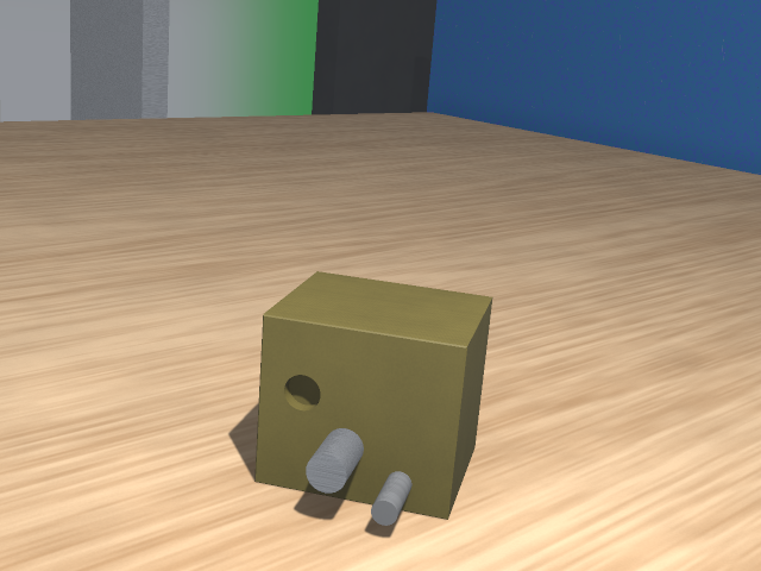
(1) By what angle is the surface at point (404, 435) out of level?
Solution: 90 degrees.
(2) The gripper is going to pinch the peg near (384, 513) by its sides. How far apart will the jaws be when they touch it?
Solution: 1 cm.
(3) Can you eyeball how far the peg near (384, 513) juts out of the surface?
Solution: 2 cm.
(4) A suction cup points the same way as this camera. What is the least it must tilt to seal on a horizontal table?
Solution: 74 degrees.
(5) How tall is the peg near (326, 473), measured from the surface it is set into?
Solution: 2 cm.
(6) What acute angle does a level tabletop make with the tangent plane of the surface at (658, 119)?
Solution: 90 degrees.
